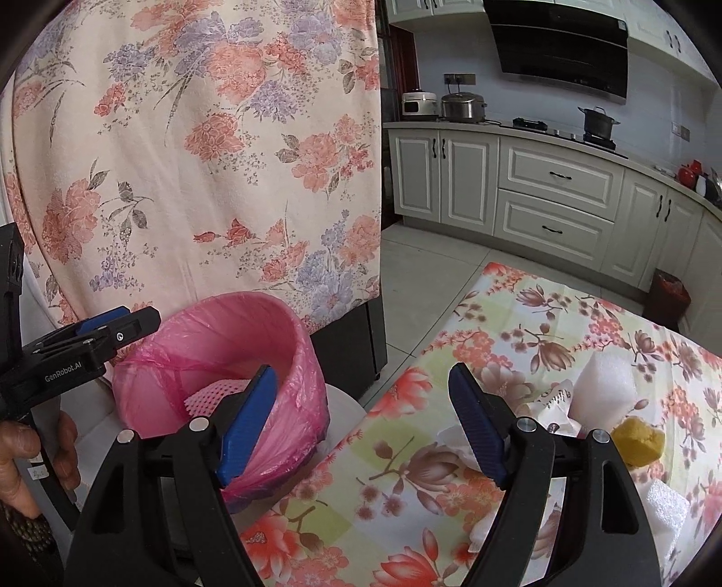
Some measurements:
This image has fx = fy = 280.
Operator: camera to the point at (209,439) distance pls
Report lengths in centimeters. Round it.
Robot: I'd say 7 centimeters.
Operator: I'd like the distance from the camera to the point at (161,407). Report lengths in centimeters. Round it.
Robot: About 27 centimeters from the camera.
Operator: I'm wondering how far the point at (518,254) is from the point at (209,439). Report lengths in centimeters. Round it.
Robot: About 181 centimeters apart.
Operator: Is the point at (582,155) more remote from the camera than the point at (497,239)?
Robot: no
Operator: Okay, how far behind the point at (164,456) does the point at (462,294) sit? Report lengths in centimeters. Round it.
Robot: By about 128 centimeters.
